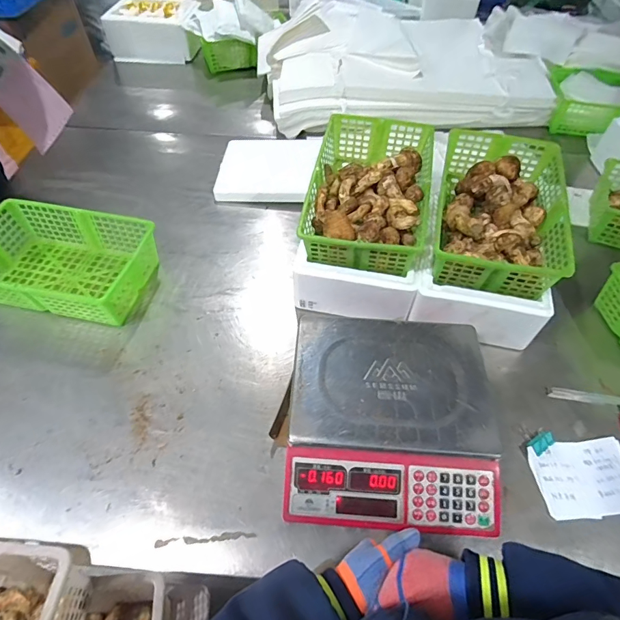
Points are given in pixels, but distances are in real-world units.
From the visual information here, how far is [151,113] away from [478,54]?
1.053m

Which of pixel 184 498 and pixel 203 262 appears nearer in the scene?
pixel 184 498

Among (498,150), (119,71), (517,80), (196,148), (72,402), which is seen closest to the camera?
(72,402)

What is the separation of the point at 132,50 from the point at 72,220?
2.971 feet

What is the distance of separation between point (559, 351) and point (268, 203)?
71.1cm

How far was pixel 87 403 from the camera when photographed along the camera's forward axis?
686mm

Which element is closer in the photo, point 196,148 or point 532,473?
point 532,473

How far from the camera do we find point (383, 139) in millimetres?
855

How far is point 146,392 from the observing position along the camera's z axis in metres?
0.696

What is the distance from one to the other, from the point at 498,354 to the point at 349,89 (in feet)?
2.620

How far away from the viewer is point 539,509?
58.8cm

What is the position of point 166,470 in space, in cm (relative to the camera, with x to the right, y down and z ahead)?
(-22.4, 25.1, 62.5)

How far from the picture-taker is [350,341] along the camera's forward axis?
0.651 m

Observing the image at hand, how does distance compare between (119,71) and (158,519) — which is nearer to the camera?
(158,519)

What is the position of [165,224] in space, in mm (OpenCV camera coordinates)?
(-341, -202, 947)

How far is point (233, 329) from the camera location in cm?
78.7

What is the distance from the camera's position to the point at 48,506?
0.595 meters

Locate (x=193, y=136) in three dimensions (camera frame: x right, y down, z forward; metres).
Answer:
(-0.374, -0.557, 1.290)

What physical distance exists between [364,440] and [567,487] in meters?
0.332

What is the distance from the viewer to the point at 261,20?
4.335ft

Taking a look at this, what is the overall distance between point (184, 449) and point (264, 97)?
1094 mm

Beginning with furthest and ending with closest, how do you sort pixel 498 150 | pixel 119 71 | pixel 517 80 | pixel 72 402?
pixel 119 71 > pixel 517 80 > pixel 498 150 > pixel 72 402

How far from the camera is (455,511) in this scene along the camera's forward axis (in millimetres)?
551
